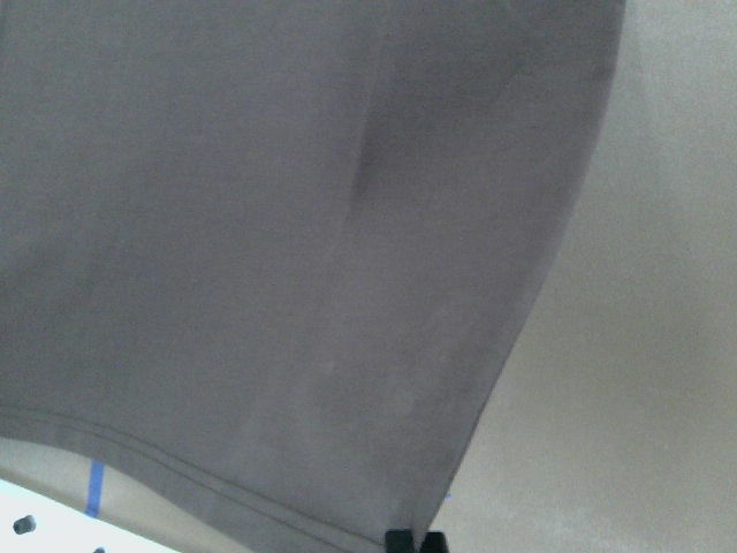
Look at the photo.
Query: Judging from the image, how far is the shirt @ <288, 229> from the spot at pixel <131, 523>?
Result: Approximately 7.9 inches
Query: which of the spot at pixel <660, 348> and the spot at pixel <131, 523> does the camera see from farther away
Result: The spot at pixel <131, 523>
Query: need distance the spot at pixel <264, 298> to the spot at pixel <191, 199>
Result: Approximately 2.9 inches
